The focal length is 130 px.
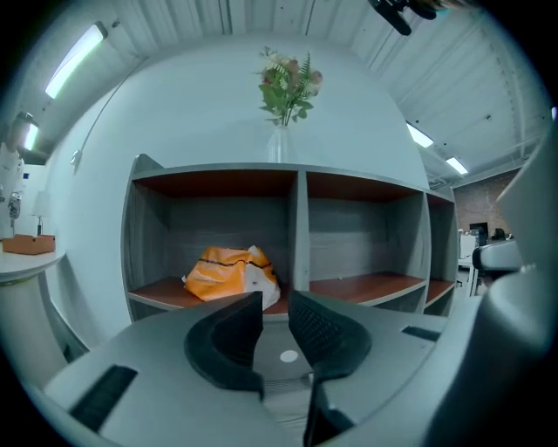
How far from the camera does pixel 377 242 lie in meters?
0.325

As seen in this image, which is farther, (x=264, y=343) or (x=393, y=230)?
(x=393, y=230)

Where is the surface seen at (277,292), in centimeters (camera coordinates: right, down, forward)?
(-0.2, 11.8, 21.4)

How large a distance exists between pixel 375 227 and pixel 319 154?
0.858ft

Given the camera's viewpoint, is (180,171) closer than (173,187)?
Yes

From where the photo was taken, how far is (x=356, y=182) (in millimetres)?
221

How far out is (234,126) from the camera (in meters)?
0.332

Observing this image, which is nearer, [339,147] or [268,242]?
[268,242]

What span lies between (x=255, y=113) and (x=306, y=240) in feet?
1.382

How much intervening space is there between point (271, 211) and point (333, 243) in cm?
17.2

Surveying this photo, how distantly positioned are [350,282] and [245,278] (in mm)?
237

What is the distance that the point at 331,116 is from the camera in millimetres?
362

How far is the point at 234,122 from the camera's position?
1.093 feet

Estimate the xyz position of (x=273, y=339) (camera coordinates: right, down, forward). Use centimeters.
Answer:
(-1.5, 29.5, 27.5)

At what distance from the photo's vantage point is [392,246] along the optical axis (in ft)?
1.017

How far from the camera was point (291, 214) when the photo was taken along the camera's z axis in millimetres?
237

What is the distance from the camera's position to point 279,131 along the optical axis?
24.7cm

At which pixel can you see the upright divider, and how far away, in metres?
[296,231], 0.178 metres
